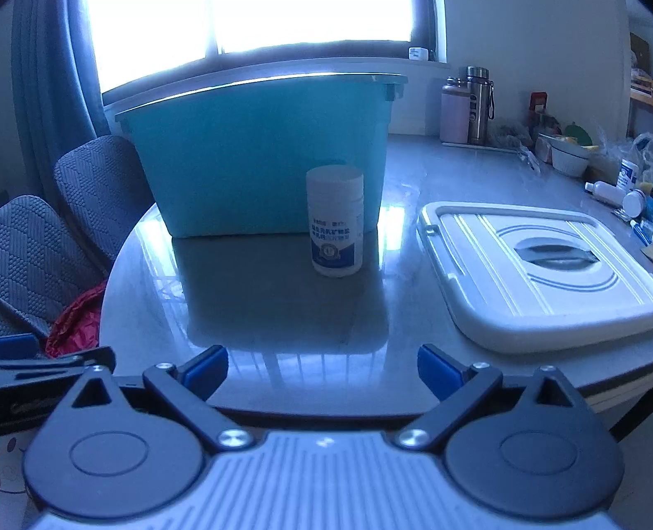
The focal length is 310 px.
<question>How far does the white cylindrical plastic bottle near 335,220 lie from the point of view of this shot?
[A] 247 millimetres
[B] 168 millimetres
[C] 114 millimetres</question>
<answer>A</answer>
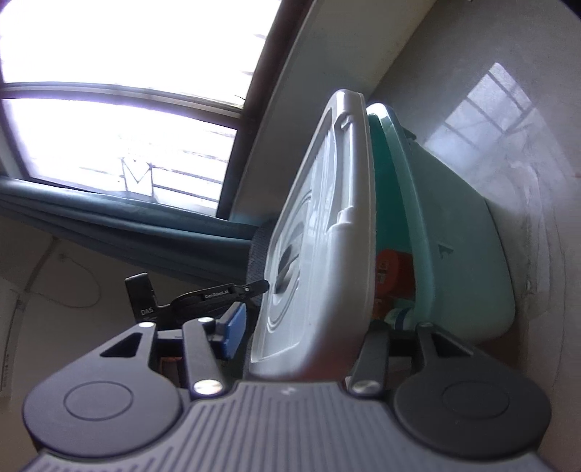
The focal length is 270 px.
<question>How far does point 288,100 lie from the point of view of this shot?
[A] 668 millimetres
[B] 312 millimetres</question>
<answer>A</answer>
